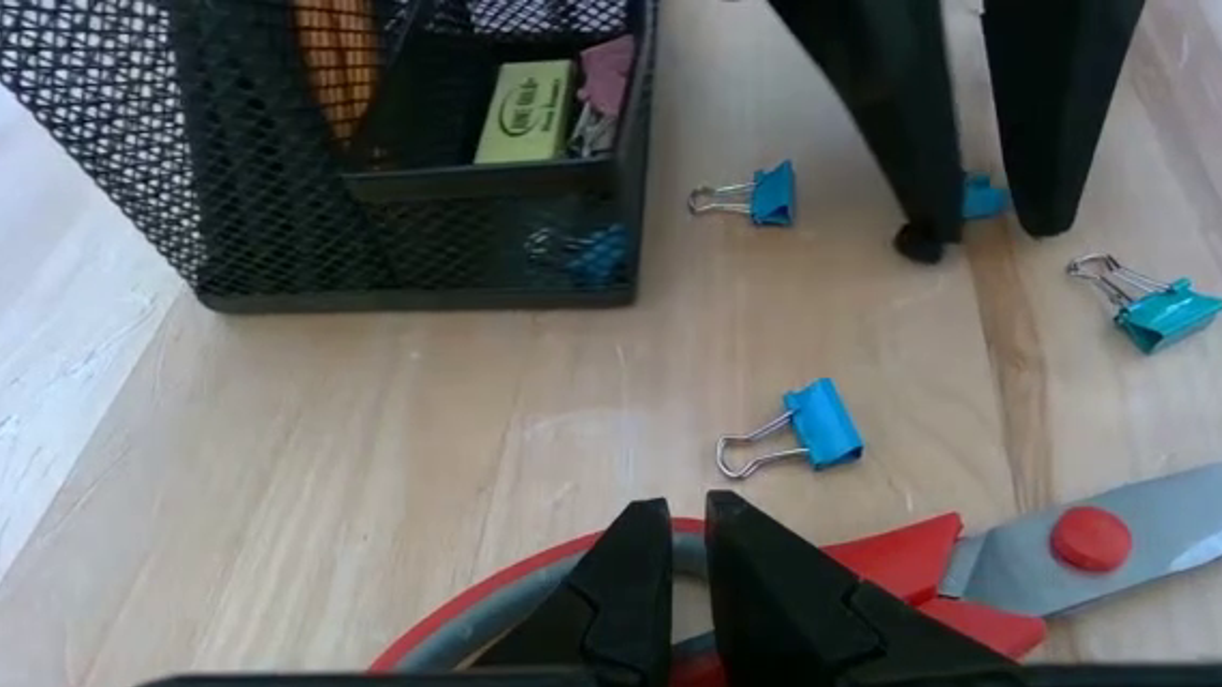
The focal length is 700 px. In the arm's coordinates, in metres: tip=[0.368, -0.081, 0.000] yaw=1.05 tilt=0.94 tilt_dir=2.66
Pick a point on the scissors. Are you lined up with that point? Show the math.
Scissors: pixel (1042, 546)
Where the gripper would land if lowered vertically: (681, 556)
Gap right in the image ≈ 0.058 m
Gap up in the image ≈ -0.003 m
Image right, in the arm's axes = (cos(yaw), sin(yaw)) = (cos(1.05), sin(1.05)) = (0.498, 0.867)
Image up, in the arm's axes = (-sin(yaw), cos(yaw)) = (-0.867, 0.498)
Move = gap right * image right + gap up * image up = 0.058 * (0.498, 0.867) + (-0.003) * (-0.867, 0.498) = (0.031, 0.049) m
Target = tip + move = (0.368, -0.081) + (0.031, 0.049) = (0.399, -0.032) m
Length of the move = sqrt(0.031^2 + 0.049^2) = 0.058 m
Lined up (within 0.02 m)? 0.058 >= 0.02, so no
